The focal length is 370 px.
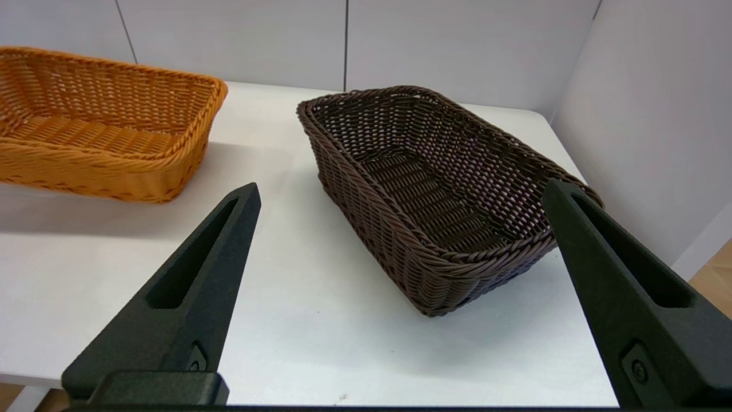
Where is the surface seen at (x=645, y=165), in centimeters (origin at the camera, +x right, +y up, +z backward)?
(33.1, 5.0, -43.5)

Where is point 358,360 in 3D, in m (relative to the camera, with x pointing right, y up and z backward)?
(-0.007, -0.120, -0.288)

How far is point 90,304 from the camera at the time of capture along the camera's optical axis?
1.029 ft

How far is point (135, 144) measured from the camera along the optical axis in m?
0.478

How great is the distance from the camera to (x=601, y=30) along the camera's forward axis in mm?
551

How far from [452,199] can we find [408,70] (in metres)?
0.311

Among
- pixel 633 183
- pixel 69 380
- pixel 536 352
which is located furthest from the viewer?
pixel 633 183

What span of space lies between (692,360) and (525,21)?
0.636m

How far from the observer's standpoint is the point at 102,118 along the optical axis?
49.3 cm

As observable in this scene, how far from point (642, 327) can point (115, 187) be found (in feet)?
1.451

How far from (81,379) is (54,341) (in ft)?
1.014

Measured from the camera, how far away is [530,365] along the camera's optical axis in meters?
0.292

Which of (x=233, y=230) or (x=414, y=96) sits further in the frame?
(x=414, y=96)

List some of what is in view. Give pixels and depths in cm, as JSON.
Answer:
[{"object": "orange basket", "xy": [98, 131], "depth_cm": 48.7}, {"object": "dark basket", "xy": [434, 189], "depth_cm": 45.2}]

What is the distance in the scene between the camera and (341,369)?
282mm

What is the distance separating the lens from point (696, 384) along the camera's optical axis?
0.208ft

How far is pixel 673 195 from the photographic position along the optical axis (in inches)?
15.42

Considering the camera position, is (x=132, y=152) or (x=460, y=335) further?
(x=132, y=152)
